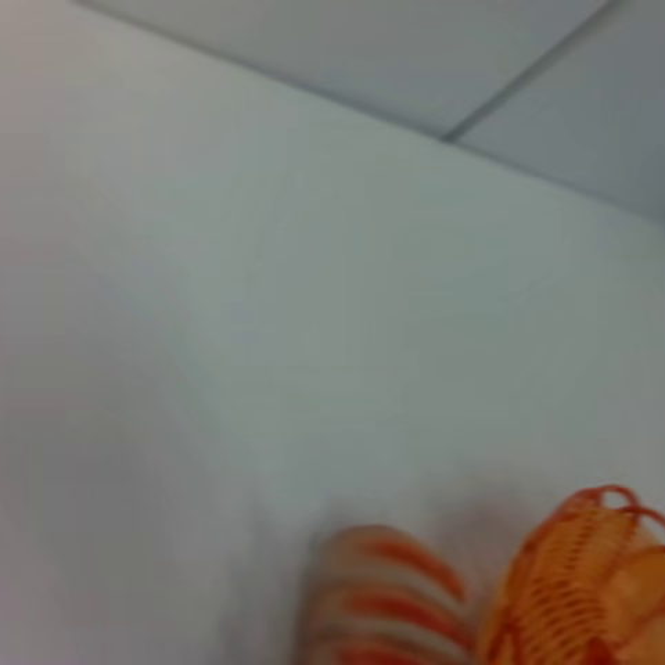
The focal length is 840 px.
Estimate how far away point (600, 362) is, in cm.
53.6
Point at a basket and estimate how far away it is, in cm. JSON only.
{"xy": [600, 596], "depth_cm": 36.5}
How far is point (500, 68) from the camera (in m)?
0.477
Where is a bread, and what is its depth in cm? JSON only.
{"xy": [387, 603], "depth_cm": 25.5}
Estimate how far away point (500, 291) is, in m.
0.486
